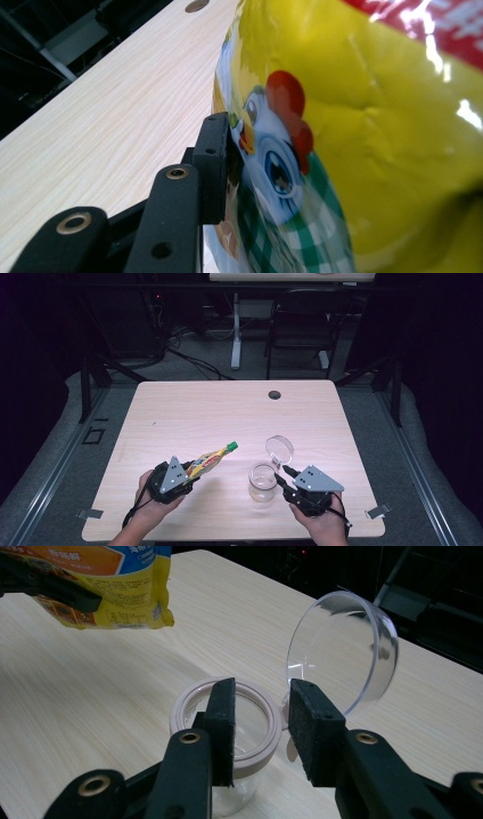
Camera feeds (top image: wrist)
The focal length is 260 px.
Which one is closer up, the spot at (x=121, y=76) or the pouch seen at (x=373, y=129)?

The pouch seen at (x=373, y=129)

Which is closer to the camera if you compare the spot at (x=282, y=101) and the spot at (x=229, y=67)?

The spot at (x=282, y=101)

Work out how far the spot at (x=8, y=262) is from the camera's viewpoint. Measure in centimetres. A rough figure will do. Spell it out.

Twenty-six centimetres

